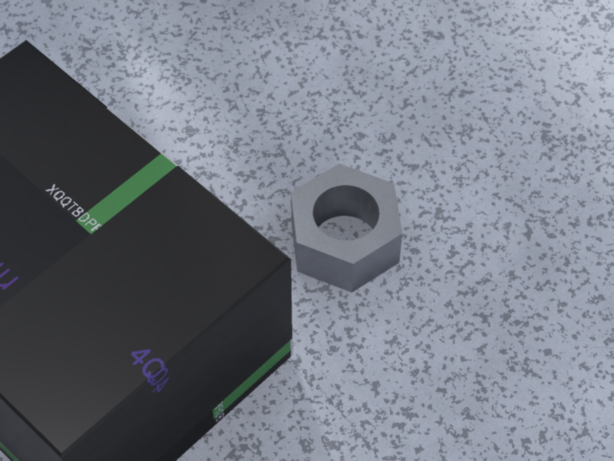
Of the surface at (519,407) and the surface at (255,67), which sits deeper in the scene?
the surface at (255,67)
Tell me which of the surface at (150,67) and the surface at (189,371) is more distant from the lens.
the surface at (150,67)
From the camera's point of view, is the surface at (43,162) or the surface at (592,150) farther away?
the surface at (592,150)
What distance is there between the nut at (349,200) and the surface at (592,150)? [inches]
about 3.3in
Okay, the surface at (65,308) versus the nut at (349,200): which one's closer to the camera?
the surface at (65,308)
